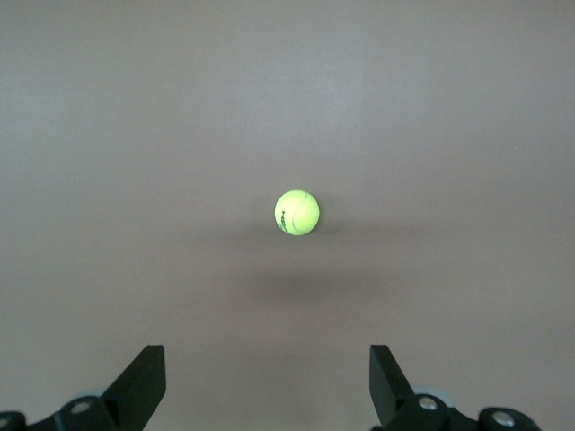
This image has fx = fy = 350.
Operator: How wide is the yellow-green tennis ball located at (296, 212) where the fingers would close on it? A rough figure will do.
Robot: 6 cm or so.
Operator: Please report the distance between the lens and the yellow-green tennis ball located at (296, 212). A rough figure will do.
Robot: The camera is 49 cm from the yellow-green tennis ball located at (296, 212).
